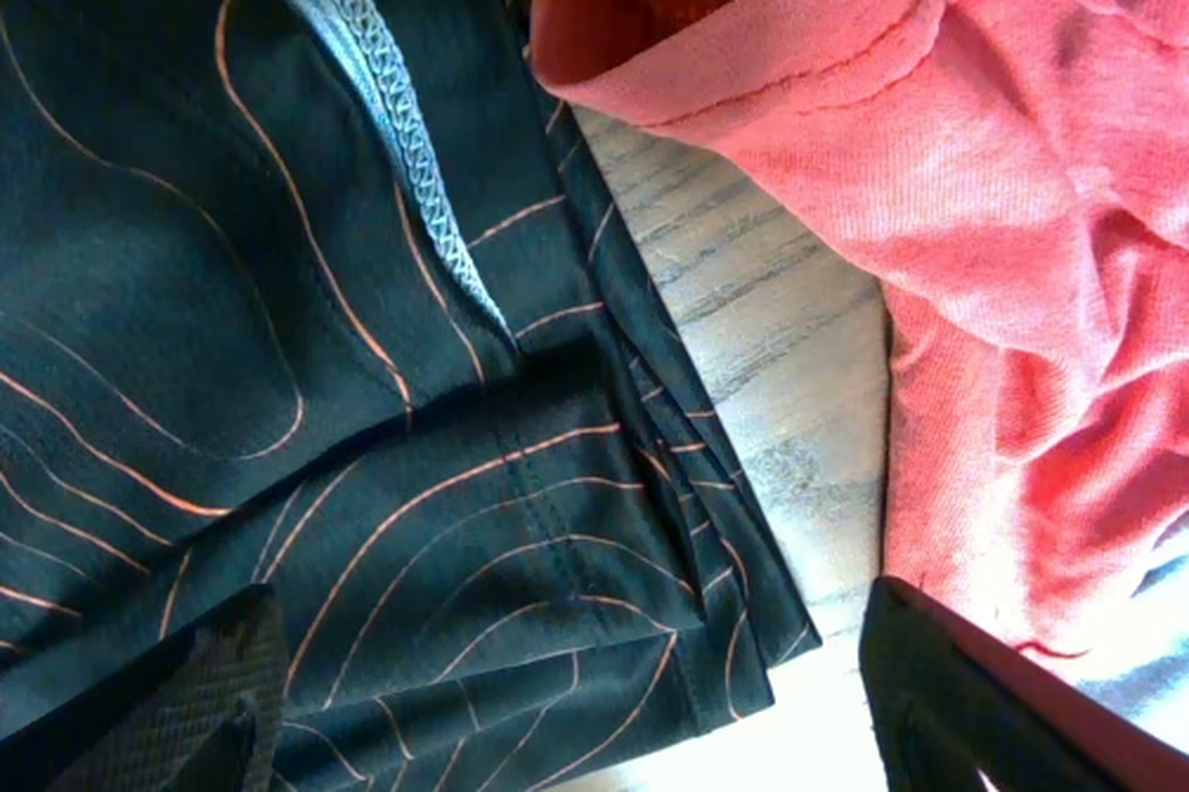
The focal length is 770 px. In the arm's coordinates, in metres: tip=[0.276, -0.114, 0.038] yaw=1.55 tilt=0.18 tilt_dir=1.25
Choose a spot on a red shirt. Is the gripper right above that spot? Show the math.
Red shirt: pixel (1048, 249)
Spot straight below the gripper: (522, 437)
Offset right in the picture ≈ 0.075 m
Offset up in the picture ≈ 0.038 m
Picture right, in the arm's axes = (cos(yaw), sin(yaw)) = (cos(1.55), sin(1.55)) = (0.021, 1.000)
Picture up, in the arm's axes = (-sin(yaw), cos(yaw)) = (-1.000, 0.021)
Move = offset right × picture right + offset up × picture up = 0.075 × (0.021, 1.000) + 0.038 × (-1.000, 0.021) = (-0.036, 0.076) m
New position = tip + move = (0.276, -0.114) + (-0.036, 0.076) = (0.240, -0.038) m
Distance to move = √((-0.036)² + 0.076²) = 0.084 m
Lined up (within 0.02 m)? 0.084 ≥ 0.02, so no
